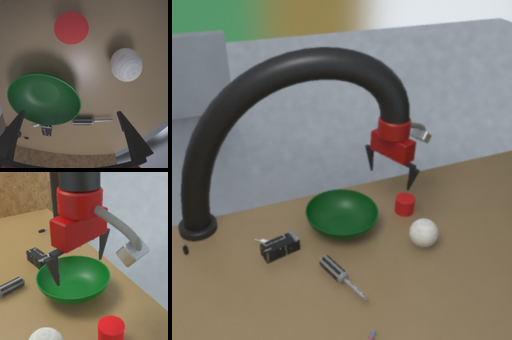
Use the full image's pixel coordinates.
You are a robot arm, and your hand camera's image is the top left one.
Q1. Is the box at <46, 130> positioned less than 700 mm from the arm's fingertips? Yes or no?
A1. Yes

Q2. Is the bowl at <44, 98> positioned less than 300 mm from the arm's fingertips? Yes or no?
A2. Yes

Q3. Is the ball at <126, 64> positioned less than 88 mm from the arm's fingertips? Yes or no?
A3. No

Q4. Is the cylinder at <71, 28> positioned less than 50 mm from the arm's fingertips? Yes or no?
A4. No

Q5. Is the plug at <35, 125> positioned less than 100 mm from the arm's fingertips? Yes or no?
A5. No

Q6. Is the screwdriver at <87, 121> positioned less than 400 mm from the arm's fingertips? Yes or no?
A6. Yes

